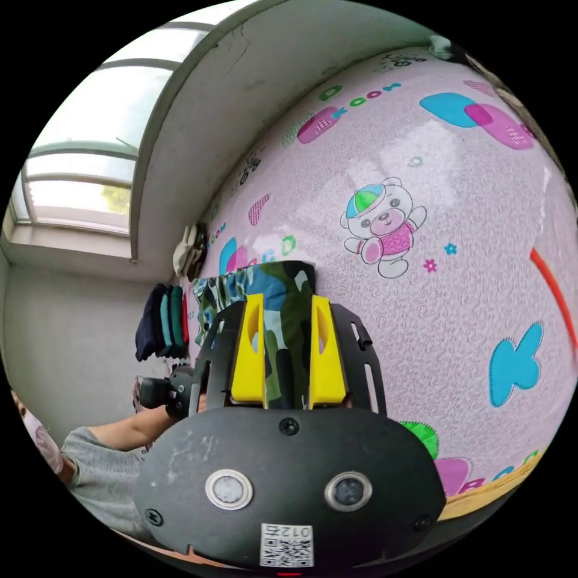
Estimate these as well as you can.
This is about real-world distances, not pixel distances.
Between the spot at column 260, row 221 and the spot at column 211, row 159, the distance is 0.556m.
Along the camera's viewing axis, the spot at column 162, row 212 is 0.796m out.
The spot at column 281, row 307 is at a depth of 0.233m.
